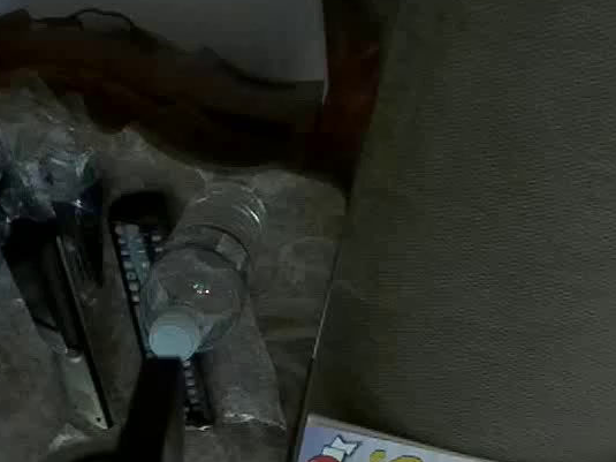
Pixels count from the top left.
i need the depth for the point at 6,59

0.731 meters

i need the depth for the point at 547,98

0.462 meters

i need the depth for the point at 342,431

0.538 meters

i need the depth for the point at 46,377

0.723 meters

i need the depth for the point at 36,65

0.719 meters

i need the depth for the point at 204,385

0.680 meters

